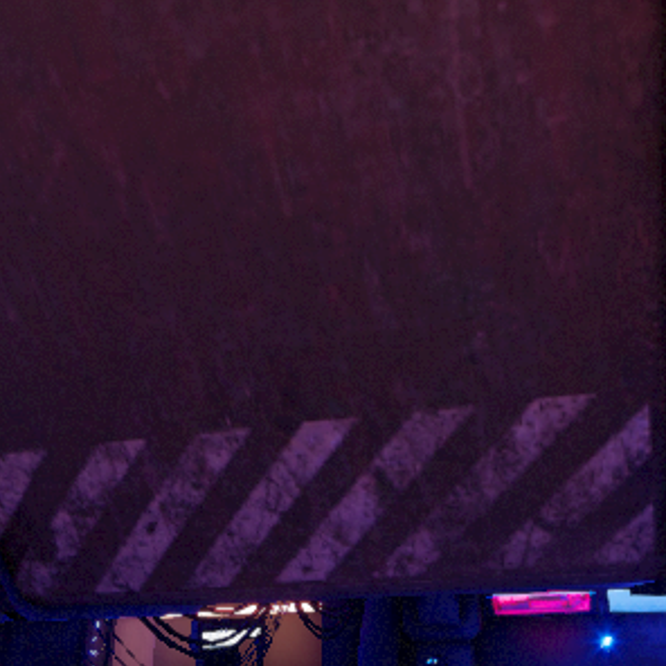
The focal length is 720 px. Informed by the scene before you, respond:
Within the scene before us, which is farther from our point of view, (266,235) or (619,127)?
(266,235)

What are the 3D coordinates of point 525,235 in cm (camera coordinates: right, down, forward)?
(60, -30, 219)

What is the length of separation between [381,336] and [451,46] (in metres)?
0.92

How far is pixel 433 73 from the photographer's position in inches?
81.2

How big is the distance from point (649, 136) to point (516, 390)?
35.6 inches

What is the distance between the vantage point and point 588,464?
247cm

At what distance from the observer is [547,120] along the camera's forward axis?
2044mm

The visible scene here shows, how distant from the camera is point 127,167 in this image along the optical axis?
7.80ft

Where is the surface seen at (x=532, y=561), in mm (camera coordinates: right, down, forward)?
(782, 891, 2696)

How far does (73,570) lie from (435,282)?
6.78ft

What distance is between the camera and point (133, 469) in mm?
2887

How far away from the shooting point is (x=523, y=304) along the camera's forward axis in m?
2.28

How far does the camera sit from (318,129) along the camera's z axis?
220cm

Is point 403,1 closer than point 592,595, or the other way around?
point 403,1

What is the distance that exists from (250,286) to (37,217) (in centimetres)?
74

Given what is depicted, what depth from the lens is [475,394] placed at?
2.45 metres

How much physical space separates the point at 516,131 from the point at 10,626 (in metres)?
5.30

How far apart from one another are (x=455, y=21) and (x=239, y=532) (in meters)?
2.03

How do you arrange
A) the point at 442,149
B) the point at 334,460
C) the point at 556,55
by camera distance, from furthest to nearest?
1. the point at 334,460
2. the point at 442,149
3. the point at 556,55

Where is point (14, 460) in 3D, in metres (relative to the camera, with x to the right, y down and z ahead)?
(-1.25, 0.51, 2.99)

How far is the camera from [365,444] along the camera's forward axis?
2626 mm

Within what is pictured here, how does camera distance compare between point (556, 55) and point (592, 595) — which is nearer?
point (556, 55)

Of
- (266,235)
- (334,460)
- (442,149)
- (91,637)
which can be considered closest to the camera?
(442,149)
